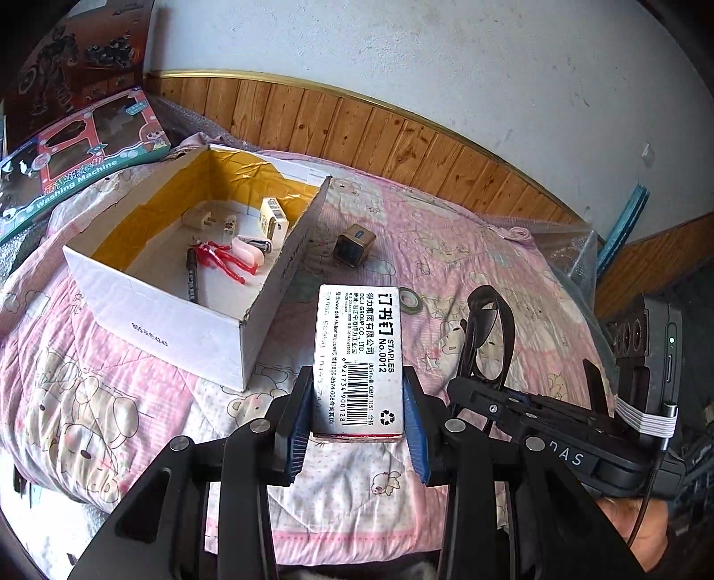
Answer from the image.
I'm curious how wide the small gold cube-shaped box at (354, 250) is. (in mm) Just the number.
55

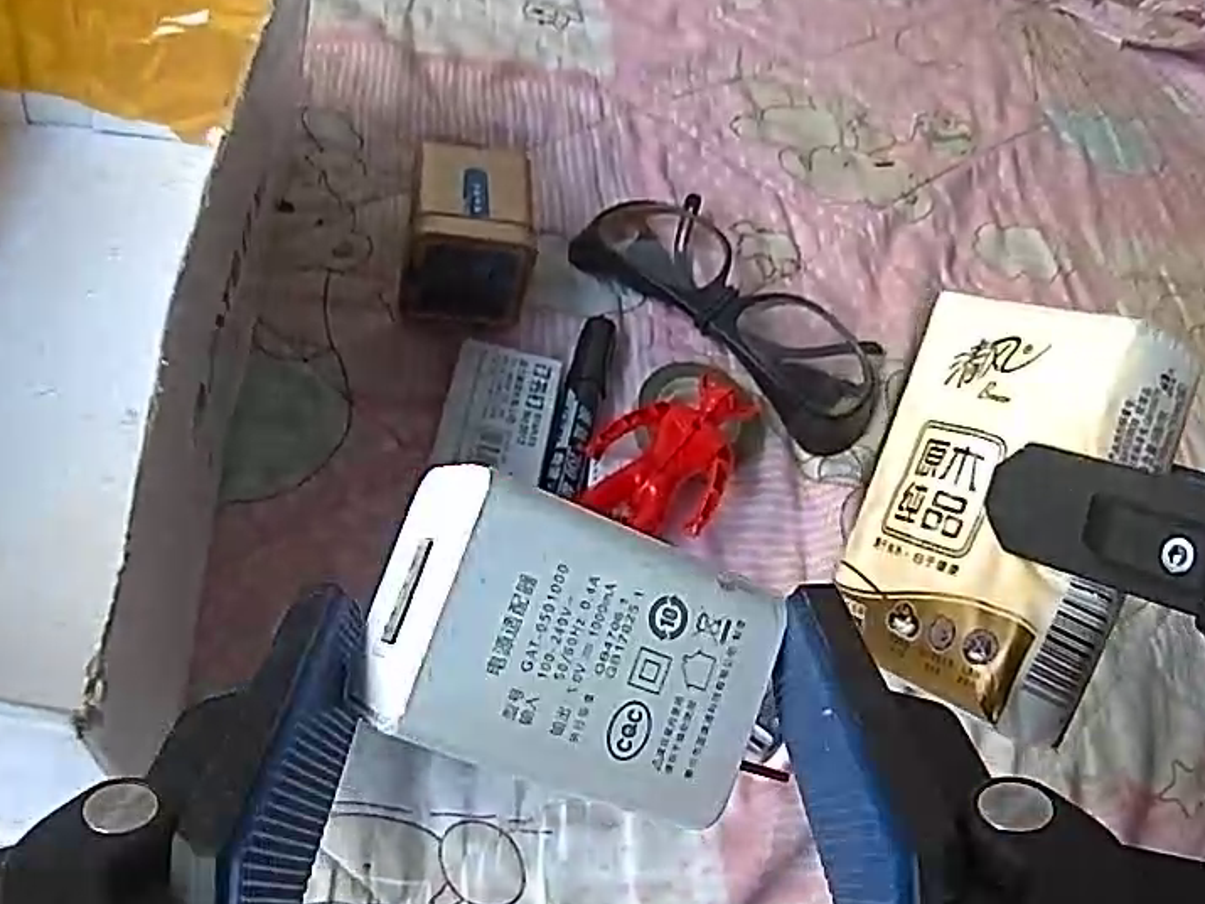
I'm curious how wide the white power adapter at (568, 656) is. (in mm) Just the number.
29

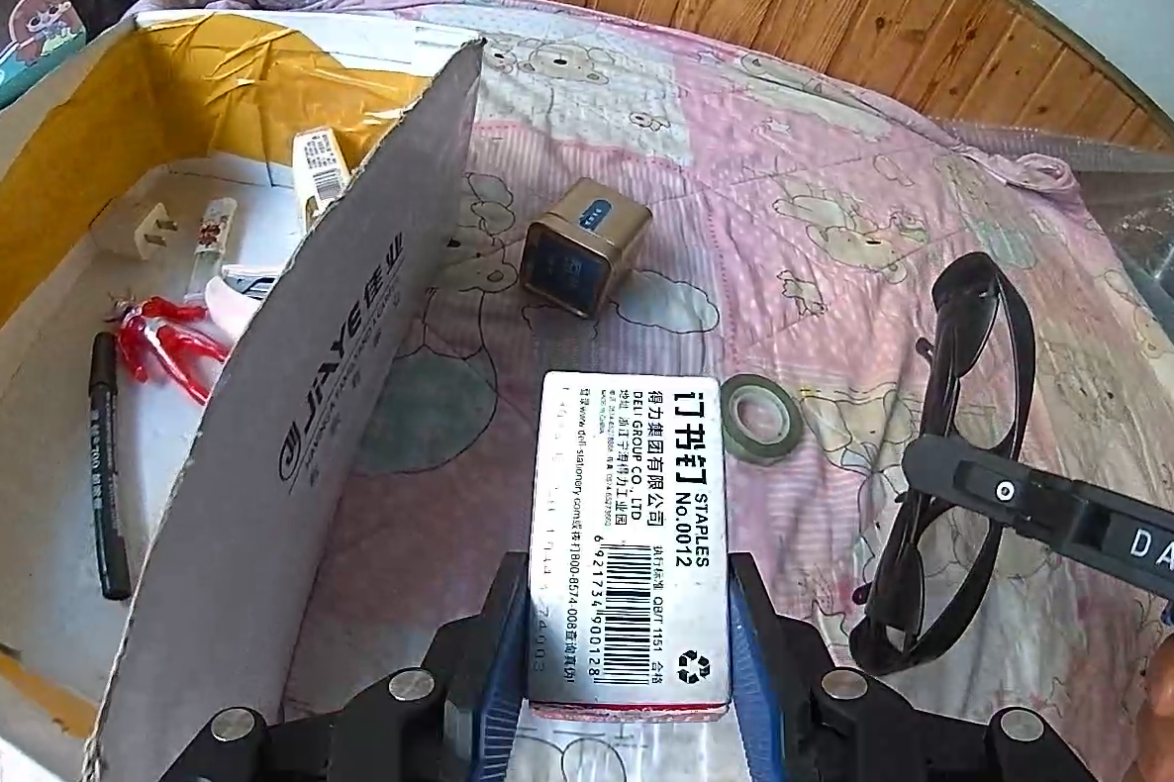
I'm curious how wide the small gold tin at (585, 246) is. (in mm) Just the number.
50

